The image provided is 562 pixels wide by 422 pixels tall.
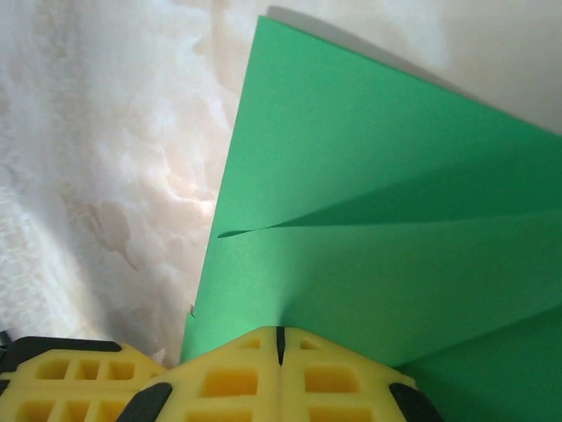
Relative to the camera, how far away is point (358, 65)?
0.208 feet

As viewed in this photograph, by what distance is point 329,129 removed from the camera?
7.0cm

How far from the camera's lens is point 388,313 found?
0.234 feet

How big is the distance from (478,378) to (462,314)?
0.042 feet

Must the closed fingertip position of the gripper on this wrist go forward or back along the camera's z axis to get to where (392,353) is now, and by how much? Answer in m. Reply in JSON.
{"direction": "back", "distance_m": 0.020}

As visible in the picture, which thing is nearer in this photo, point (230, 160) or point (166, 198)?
point (230, 160)

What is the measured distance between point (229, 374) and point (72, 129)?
14.1 cm

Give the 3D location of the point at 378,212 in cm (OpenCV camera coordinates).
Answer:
(1.9, 0.0, 6.7)

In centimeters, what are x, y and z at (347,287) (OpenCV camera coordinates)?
(1.5, 1.6, 7.6)

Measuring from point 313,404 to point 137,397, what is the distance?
0.031 metres

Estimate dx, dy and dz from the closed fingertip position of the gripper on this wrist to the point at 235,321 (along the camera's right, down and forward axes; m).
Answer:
(-0.015, -0.002, 0.013)

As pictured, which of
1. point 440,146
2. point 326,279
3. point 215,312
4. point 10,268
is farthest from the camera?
point 10,268

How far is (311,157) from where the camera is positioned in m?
0.075

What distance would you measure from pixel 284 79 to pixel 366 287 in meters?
0.048

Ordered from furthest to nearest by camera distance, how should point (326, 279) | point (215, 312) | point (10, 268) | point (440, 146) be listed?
point (10, 268)
point (215, 312)
point (326, 279)
point (440, 146)

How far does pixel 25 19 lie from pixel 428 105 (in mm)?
194

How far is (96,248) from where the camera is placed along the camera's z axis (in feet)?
0.567

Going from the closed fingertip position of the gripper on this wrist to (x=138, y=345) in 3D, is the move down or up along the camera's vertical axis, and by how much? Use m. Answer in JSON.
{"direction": "down", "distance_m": 0.028}

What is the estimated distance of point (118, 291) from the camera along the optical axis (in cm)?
16.6

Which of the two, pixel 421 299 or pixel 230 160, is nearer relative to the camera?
pixel 421 299

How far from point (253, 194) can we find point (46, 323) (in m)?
0.294

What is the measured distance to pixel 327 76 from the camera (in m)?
0.068

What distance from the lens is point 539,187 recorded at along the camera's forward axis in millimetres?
50

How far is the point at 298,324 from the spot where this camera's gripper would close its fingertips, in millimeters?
9

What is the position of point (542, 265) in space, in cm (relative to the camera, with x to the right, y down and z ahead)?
(4.0, 0.8, 5.3)

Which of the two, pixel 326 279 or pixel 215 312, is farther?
pixel 215 312

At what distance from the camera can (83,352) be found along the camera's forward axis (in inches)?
5.52
